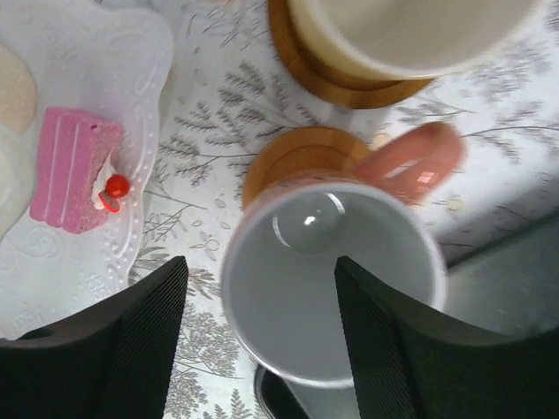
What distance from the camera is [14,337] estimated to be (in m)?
0.264

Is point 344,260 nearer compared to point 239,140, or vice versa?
point 344,260

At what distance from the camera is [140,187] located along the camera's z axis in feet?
0.723

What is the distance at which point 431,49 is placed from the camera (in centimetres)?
13.6

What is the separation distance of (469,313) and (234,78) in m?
0.221

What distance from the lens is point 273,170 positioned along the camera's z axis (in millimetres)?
233

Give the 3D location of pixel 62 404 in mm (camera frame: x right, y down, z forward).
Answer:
(-35, 31, 59)

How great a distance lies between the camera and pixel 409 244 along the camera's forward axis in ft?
0.474

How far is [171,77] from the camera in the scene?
0.221 meters

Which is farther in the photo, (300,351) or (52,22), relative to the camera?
(52,22)

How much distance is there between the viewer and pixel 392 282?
0.159 m

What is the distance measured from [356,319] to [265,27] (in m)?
0.170

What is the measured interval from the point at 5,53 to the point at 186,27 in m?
0.102

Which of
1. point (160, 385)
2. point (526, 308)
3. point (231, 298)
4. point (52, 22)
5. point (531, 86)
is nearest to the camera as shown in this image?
point (160, 385)

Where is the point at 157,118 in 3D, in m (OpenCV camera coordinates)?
(-0.067, -0.051, 0.209)

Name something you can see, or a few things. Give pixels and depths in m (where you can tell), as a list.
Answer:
- cake plate (113, 50): 0.207 m
- pinkish patterned mug (289, 306): 0.169 m
- yellow mug (414, 32)
- brown coaster (294, 160): 0.231 m

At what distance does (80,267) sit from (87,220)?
52 millimetres

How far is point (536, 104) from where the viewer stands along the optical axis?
0.227 metres
